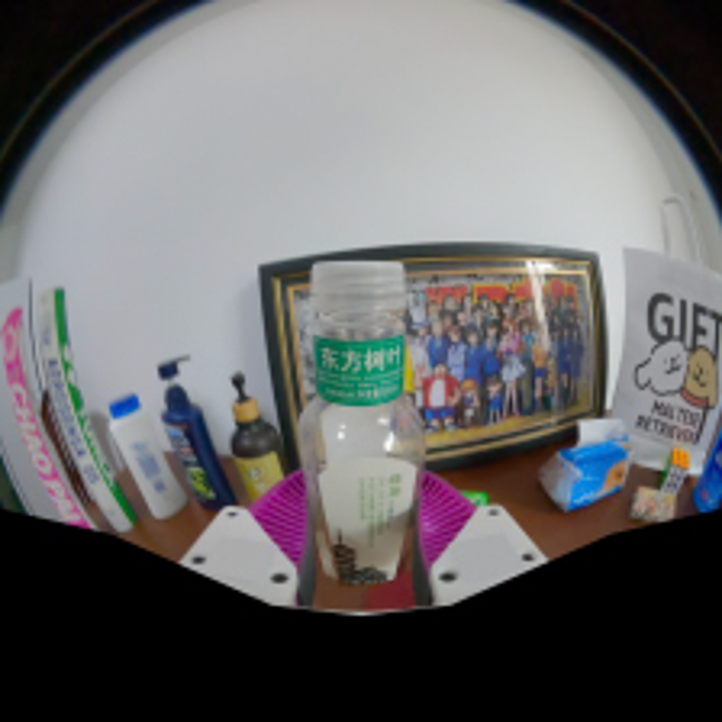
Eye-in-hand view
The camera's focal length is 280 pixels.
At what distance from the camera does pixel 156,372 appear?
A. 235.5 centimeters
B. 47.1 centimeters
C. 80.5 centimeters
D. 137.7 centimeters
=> B
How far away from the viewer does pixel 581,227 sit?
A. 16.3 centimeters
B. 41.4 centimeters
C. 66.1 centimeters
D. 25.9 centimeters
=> B
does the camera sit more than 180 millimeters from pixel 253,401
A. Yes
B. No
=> A
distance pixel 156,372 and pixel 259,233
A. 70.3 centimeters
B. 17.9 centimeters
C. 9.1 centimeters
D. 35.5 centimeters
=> D
